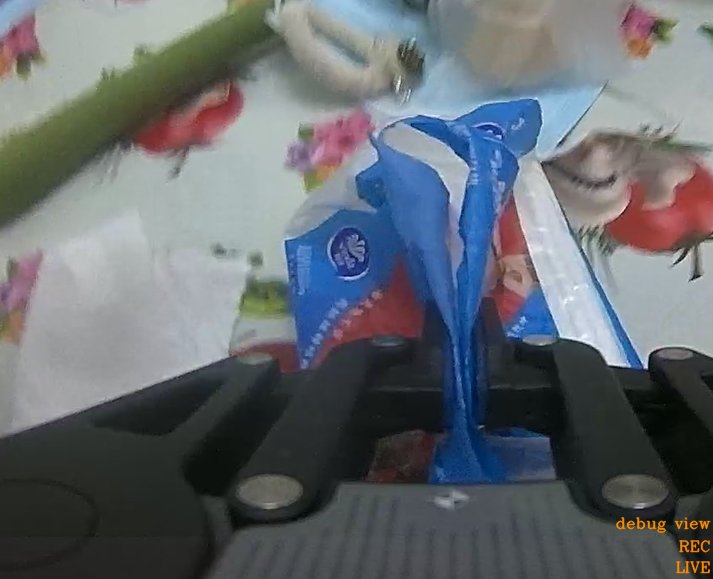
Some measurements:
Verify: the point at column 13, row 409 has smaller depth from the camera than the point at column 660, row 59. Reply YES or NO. YES.
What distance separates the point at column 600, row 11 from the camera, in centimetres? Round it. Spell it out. Twenty-seven centimetres.
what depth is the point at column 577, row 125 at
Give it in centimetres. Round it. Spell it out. Twenty-nine centimetres.
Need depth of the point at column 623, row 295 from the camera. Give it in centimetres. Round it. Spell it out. Twenty-four centimetres.
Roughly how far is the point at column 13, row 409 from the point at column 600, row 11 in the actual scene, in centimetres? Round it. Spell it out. Thirty-four centimetres.
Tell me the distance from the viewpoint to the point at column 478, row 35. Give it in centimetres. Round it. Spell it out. Twenty-nine centimetres.
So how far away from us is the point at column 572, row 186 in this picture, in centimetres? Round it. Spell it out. Twenty-seven centimetres.
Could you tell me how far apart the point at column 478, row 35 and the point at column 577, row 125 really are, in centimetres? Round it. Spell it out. Seven centimetres.
